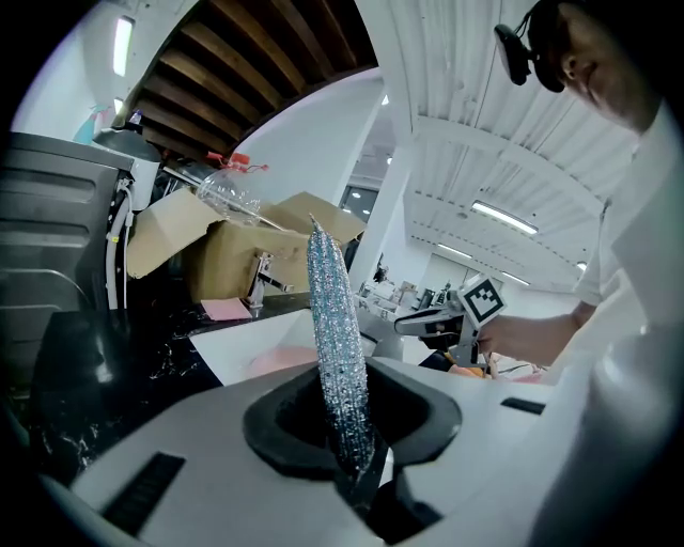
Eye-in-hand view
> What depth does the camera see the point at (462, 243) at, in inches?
~162.0in
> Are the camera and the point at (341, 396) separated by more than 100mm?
nope
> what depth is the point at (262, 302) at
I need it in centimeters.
~48.8cm
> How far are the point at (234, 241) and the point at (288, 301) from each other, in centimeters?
~29.7cm
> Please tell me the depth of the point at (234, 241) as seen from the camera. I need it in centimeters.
~36.2cm
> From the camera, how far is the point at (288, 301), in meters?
~0.584m
